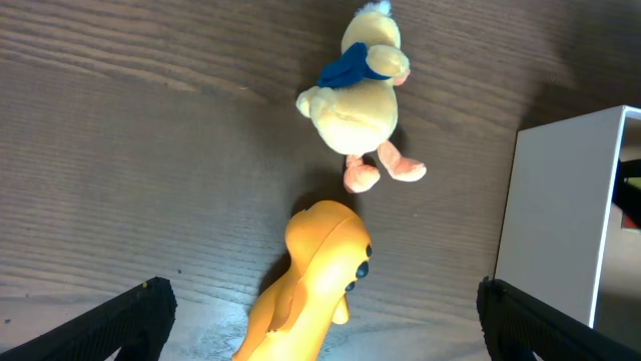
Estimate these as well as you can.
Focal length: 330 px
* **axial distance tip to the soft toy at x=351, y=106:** 16 centimetres.
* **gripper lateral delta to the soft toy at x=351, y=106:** Right by 2 centimetres.
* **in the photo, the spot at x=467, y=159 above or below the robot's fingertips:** Above.
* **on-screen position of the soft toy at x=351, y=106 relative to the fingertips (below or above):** Above.
